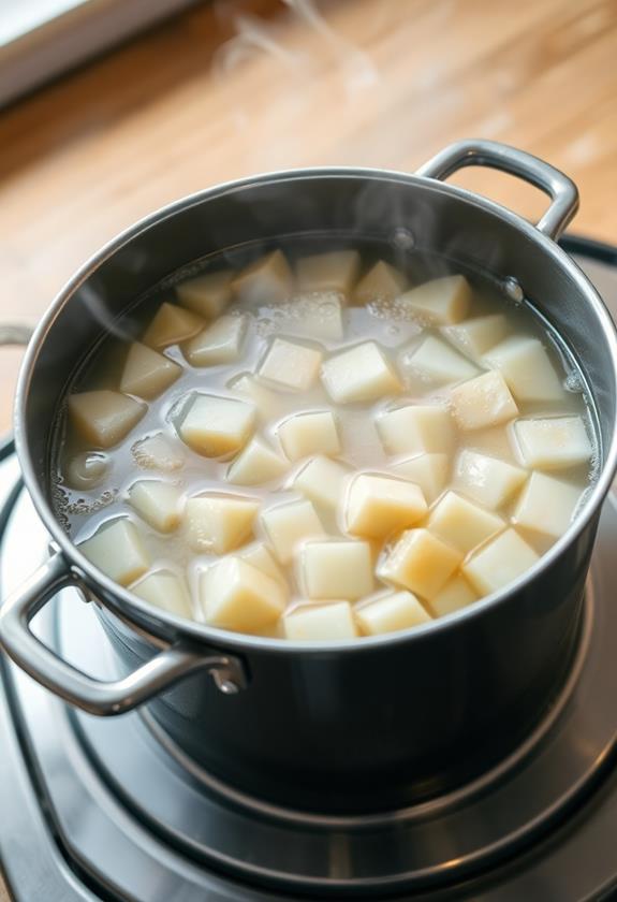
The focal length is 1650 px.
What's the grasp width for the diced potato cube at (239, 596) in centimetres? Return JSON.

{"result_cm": 2.6}

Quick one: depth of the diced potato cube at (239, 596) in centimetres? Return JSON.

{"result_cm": 63.6}

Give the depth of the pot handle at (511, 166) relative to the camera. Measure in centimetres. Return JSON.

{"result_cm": 70.6}

